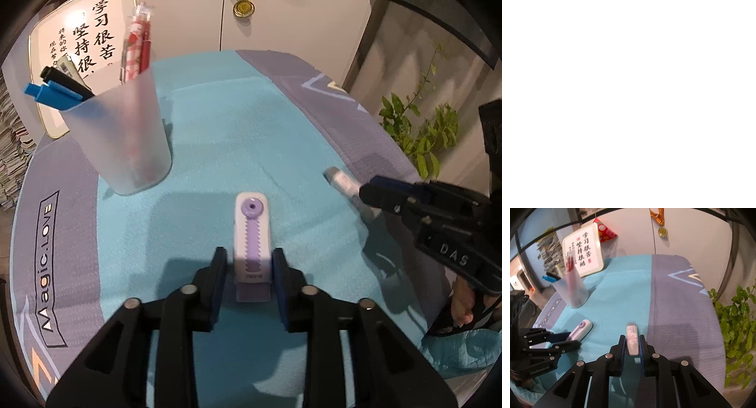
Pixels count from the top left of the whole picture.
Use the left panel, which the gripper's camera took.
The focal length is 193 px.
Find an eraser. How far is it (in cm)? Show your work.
Pixel: (253, 238)
Edges: (233, 247), (270, 246)
Apparent span = sqrt((270 - 233)**2 + (247 - 246)**2) = 37 px
True span ~ 2.3 cm
Depth = focal length * true span / apparent span = 193 * 2.3 / 37 = 12.0 cm
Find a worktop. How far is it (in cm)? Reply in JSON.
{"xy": [219, 125], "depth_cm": 19.2}
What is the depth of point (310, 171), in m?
0.175
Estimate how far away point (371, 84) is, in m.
0.587
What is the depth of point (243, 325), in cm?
10.6
